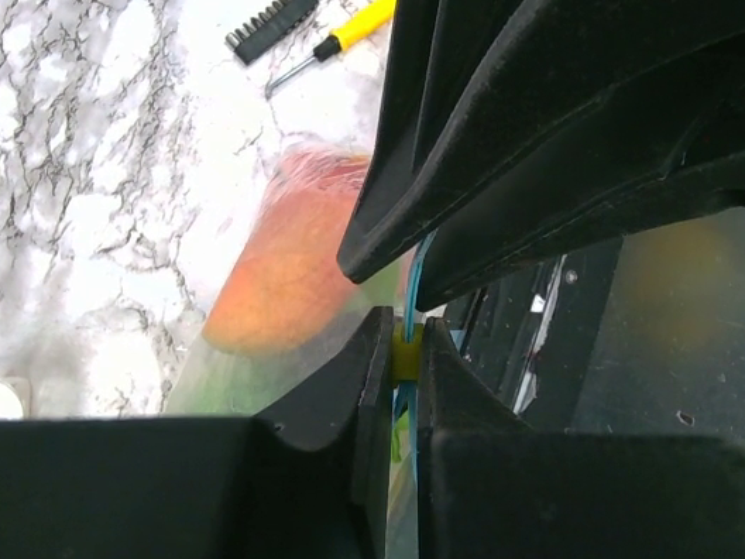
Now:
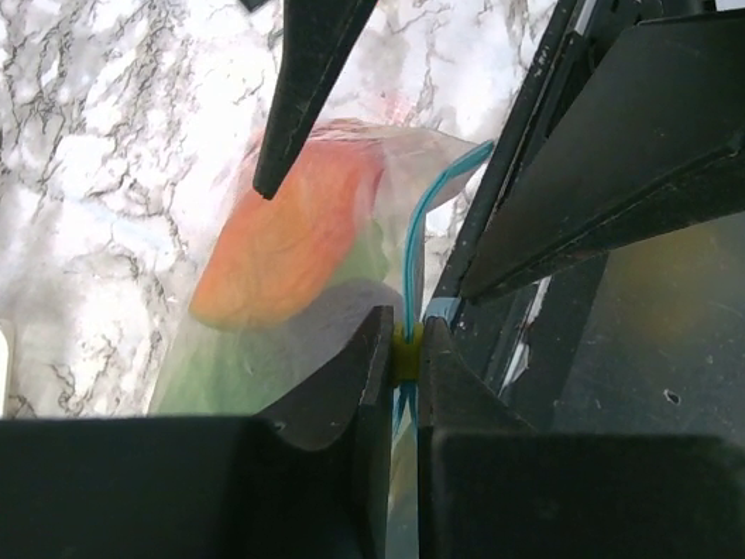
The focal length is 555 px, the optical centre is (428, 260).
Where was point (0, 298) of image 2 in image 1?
[16, 357]
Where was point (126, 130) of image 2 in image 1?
[131, 187]
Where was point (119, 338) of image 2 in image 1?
[131, 389]
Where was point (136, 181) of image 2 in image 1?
[142, 235]
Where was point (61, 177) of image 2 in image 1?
[71, 236]
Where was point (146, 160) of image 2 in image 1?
[151, 214]
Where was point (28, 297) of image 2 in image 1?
[43, 354]
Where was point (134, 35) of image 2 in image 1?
[137, 96]
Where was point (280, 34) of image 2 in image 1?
[276, 84]
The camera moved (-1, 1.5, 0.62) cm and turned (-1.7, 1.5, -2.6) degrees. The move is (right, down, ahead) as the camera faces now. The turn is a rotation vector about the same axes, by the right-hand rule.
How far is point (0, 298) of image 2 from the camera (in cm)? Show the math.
Match in image 1: (16, 357)
Lens distortion: small
With the camera's turn undone = (16, 357) rotated by (1.7, -1.5, 2.6) degrees = (-9, 323)
Shift in y = 323 - 298 = 25 px
Pixels from centre = 323 - 260 = 63 px
Depth = (focal length · move down - pixels from centre · move ahead) / shift = (555 · 1.5 - 63 · 0.62) / 25 = (832.5 - 39.06) / 25 = 793.44 / 25 = 31.7 cm
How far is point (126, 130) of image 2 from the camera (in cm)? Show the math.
Match in image 1: (131, 187)
Lens distortion: small
With the camera's turn undone = (131, 187) rotated by (1.7, -1.5, 2.6) degrees = (115, 155)
Shift in y = 155 - 130 = 25 px
Pixels from centre = 155 - 260 = -105 px
Depth = (focal length · move down - pixels from centre · move ahead) / shift = (555 · 1.5 - (-105) · 0.62) / 25 = (832.5 - (-65.1)) / 25 = 897.6 / 25 = 35.9 cm
